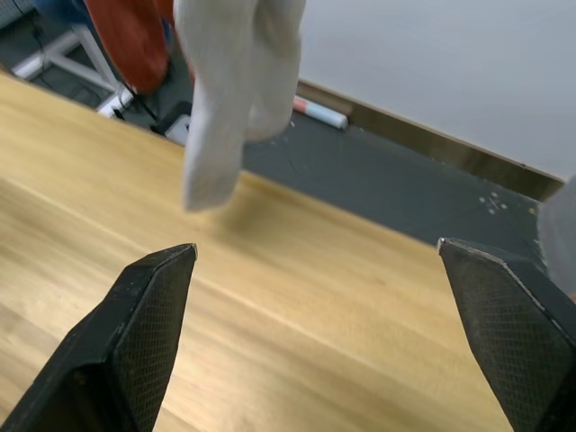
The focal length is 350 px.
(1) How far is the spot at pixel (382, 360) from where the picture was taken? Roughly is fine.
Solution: approximately 9 inches
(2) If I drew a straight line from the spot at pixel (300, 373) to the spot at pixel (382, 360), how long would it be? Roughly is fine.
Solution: approximately 2 inches
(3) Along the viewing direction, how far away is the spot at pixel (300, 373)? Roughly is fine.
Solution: approximately 9 inches
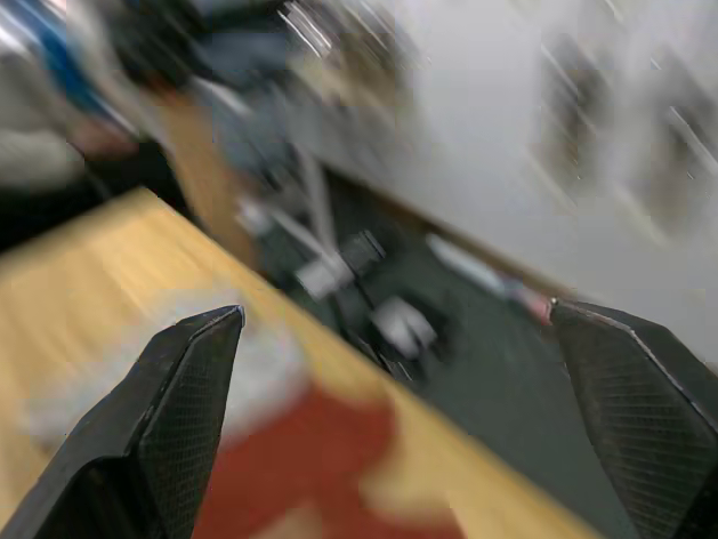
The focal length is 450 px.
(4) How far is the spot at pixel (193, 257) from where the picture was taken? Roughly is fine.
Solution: approximately 20 inches
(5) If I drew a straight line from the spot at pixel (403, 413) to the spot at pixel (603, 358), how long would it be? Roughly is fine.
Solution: approximately 9 inches
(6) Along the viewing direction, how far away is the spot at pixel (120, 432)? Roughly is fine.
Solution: approximately 2 inches
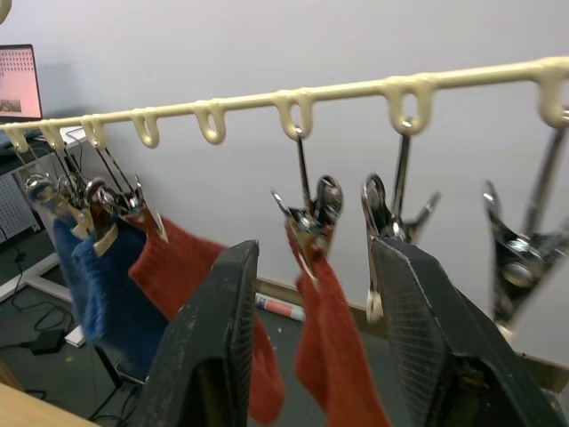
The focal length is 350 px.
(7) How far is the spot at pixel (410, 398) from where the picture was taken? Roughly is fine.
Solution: approximately 3 inches
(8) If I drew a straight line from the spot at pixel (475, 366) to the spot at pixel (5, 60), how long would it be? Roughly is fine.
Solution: approximately 52 inches
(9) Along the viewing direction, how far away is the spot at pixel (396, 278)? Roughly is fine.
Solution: approximately 3 inches
